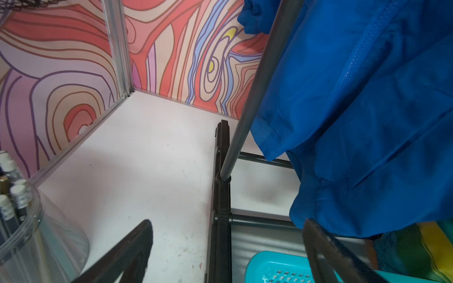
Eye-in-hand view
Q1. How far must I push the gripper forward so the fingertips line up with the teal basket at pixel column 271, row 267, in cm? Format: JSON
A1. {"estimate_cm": 5.2}

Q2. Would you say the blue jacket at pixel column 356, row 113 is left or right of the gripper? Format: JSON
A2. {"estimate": "right"}

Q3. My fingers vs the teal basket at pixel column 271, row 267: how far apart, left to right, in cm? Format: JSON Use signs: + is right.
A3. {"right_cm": 5.8}

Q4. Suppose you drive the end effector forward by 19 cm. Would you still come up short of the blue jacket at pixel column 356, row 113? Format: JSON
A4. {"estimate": false}

